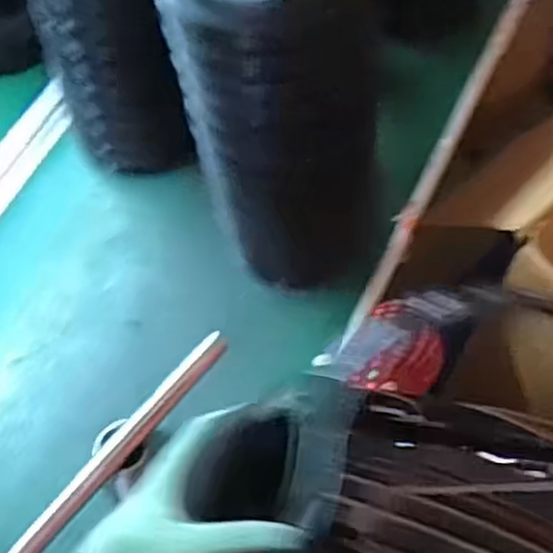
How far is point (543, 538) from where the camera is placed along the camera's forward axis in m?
0.256

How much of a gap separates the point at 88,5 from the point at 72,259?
0.671ft

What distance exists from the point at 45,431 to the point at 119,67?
30.3 cm

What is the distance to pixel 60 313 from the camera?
64.5 centimetres

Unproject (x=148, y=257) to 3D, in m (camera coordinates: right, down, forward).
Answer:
(-0.109, -0.016, 0.669)

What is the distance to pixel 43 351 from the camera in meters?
0.629

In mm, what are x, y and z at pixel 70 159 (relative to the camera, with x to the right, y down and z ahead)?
(-188, -107, 729)

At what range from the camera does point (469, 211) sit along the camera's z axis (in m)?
0.824

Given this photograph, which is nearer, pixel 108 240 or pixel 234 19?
pixel 234 19

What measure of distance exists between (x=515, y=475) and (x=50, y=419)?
1.433ft

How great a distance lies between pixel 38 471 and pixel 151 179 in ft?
0.893

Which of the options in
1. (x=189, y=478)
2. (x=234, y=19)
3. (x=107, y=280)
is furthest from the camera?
(x=107, y=280)

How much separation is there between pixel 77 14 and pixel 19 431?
0.327m

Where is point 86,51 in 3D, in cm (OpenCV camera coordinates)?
(-15.3, -18.3, 64.7)

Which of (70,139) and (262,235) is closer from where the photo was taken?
(262,235)

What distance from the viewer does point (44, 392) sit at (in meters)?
0.615

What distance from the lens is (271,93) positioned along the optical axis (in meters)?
0.496

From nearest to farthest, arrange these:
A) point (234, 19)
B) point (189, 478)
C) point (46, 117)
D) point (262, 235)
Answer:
point (189, 478) < point (234, 19) < point (262, 235) < point (46, 117)

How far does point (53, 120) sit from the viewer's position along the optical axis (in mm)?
732

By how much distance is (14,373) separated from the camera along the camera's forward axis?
624mm

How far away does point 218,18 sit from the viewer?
43.5 cm

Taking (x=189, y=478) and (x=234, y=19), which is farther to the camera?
(x=234, y=19)

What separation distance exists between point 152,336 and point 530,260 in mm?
335
